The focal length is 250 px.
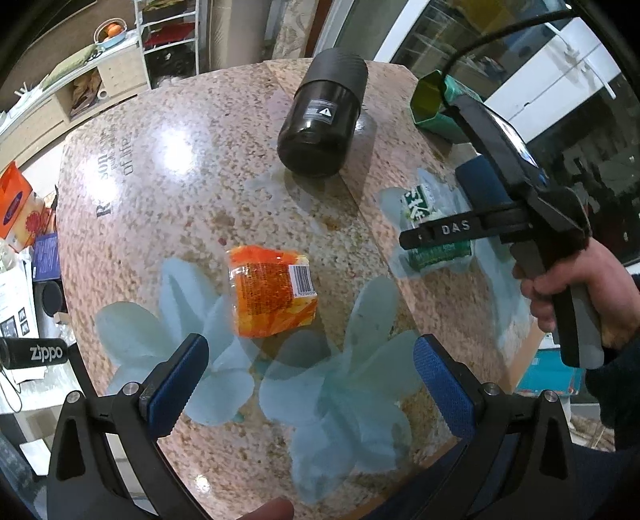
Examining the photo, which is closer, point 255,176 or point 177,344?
point 177,344

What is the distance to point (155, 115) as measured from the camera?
21.4cm

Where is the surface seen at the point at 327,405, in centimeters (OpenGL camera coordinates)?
(1.1, -12.6, -19.8)

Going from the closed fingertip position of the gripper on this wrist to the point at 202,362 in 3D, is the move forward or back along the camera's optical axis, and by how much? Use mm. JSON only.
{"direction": "back", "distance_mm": 29}

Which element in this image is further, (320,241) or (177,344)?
(320,241)

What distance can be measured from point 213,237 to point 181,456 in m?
0.210

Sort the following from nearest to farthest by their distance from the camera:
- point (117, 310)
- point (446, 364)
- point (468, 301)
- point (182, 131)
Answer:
point (446, 364) < point (117, 310) < point (182, 131) < point (468, 301)

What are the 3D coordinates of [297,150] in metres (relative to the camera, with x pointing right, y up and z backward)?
(-0.015, 0.100, -0.195)

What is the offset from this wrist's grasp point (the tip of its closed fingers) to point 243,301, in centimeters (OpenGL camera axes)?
(-4.2, 1.4, -0.9)

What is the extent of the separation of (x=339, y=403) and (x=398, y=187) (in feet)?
0.811

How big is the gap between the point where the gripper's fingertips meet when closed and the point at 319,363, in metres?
0.091

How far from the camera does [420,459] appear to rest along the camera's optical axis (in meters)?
0.205

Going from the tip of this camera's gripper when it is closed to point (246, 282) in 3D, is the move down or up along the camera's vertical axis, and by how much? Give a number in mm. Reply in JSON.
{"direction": "up", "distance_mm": 25}

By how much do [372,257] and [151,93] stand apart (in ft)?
1.202

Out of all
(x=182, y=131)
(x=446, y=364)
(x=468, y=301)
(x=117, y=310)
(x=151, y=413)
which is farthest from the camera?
(x=468, y=301)

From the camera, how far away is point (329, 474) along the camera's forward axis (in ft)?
0.588

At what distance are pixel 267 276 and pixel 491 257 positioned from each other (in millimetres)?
334

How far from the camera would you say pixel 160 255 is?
0.618 feet

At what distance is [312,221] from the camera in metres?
0.234

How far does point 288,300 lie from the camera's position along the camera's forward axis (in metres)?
0.152

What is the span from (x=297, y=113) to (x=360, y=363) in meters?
0.235

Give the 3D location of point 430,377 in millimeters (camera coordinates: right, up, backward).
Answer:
(50, -49, -91)

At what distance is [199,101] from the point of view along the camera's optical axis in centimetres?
23.3

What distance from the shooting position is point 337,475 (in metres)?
0.181

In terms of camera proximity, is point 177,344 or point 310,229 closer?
point 177,344

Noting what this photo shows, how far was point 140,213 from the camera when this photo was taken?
0.622 ft

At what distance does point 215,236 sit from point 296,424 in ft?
0.603
